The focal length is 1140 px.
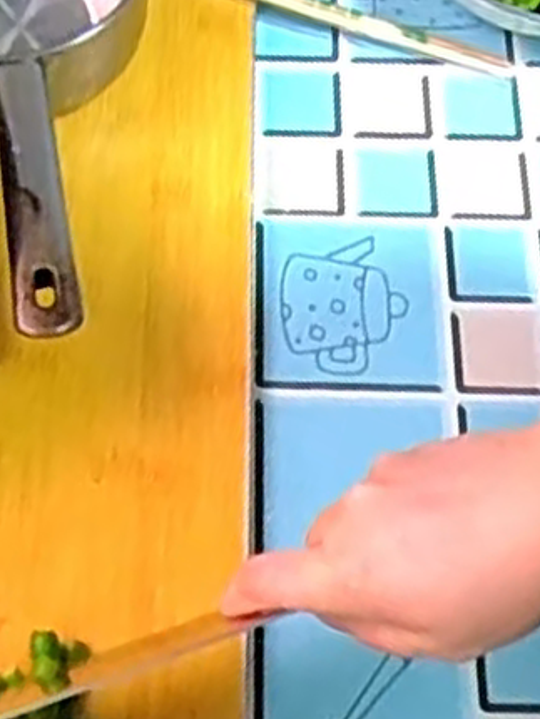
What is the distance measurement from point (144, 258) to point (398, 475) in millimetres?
231

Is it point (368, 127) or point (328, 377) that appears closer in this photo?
point (328, 377)

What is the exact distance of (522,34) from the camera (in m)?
0.648

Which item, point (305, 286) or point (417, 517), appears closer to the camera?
point (417, 517)

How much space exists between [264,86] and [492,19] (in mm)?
135

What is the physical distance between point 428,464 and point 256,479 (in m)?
0.164

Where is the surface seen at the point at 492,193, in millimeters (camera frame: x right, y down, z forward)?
(121, -91, 622)

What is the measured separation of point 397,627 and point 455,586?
0.093 feet

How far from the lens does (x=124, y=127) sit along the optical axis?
2.034 ft

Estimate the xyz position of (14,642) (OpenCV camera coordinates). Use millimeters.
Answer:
(-113, 124, 503)

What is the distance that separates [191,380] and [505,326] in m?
0.166

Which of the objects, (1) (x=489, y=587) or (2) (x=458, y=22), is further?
(2) (x=458, y=22)

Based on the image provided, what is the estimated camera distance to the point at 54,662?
0.481 m

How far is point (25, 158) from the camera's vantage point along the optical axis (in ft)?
1.689

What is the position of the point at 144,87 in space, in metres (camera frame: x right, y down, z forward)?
(-0.070, -0.152, 0.630)

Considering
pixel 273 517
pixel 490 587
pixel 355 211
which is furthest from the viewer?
pixel 355 211

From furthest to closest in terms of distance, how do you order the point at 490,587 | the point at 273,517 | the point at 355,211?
the point at 355,211, the point at 273,517, the point at 490,587

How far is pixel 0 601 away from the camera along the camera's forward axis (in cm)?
51.1

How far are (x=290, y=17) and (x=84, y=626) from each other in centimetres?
36.0

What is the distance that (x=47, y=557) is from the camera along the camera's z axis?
518 mm

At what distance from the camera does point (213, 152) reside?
0.613 m

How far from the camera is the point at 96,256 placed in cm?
57.2

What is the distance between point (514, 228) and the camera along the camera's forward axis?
614 millimetres
